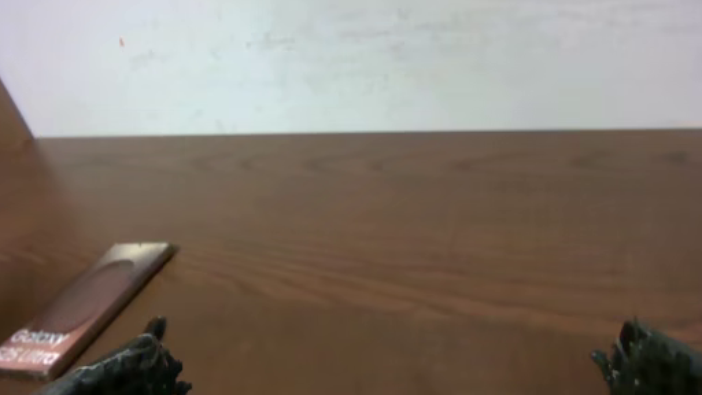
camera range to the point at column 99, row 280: 43.4 cm
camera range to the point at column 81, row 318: 38.6 cm
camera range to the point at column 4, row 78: 87.4 cm
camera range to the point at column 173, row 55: 71.0 cm
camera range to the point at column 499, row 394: 25.4 cm
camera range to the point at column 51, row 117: 88.5 cm
